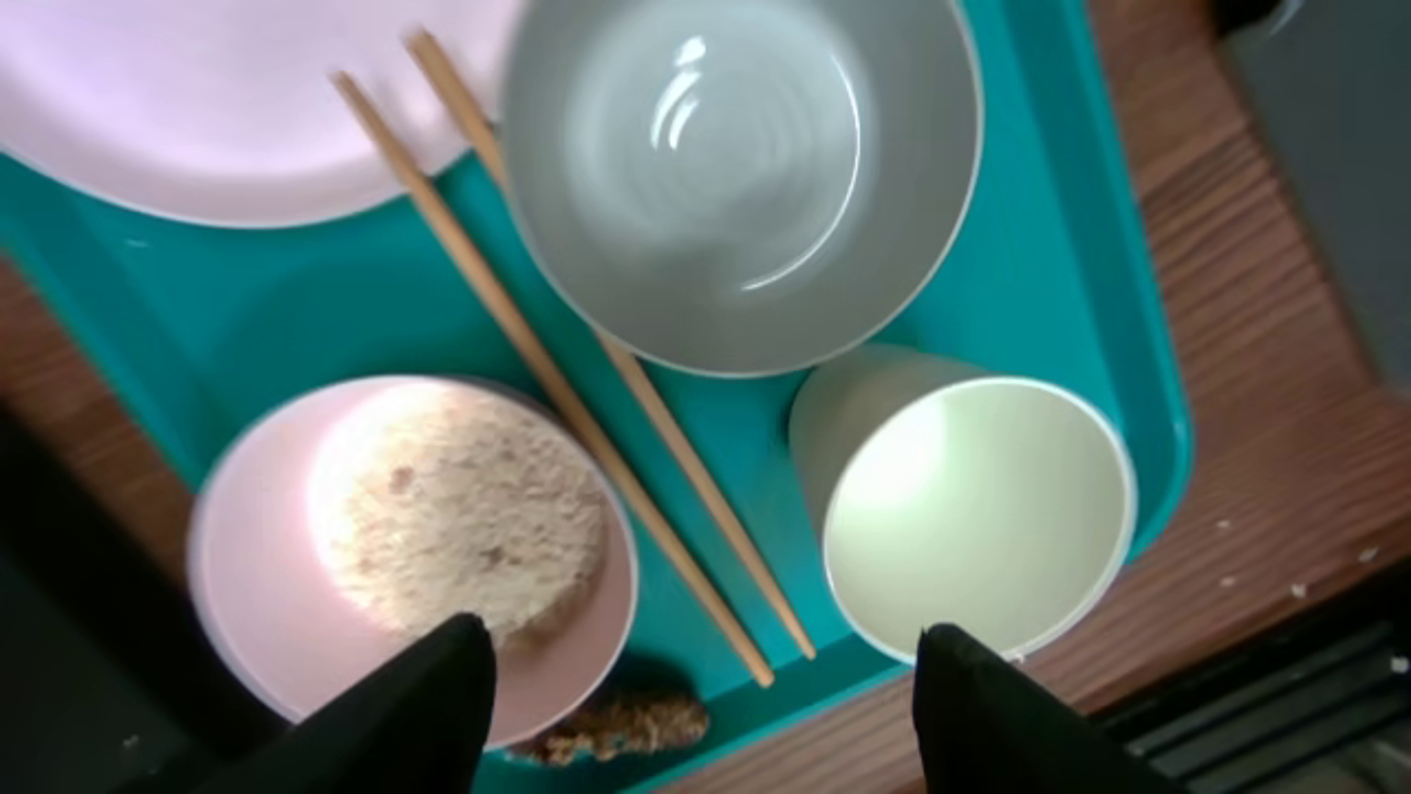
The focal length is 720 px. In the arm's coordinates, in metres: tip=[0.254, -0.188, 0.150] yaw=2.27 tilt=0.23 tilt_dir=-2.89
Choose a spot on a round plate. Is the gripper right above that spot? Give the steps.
Round plate: pixel (179, 113)
Going straight down, the gripper lands at: (661, 404)
Offset right in the image ≈ -0.132 m
Offset up in the image ≈ 0.082 m
Image right, in the arm's axes = (cos(yaw), sin(yaw)) = (cos(2.27), sin(2.27)) = (-0.644, 0.765)
Image up, in the arm's axes = (-sin(yaw), cos(yaw)) = (-0.765, -0.644)
Move = offset right × image right + offset up × image up = -0.132 × (-0.644, 0.765) + 0.082 × (-0.765, -0.644) = (0.022, -0.154) m
Target = tip + move = (0.254, -0.188) + (0.022, -0.154) = (0.276, -0.342) m
Length of the move = √(0.022² + (-0.154)²) = 0.156 m
Lined up (within 0.02 m)? 0.156 ≥ 0.02, so no
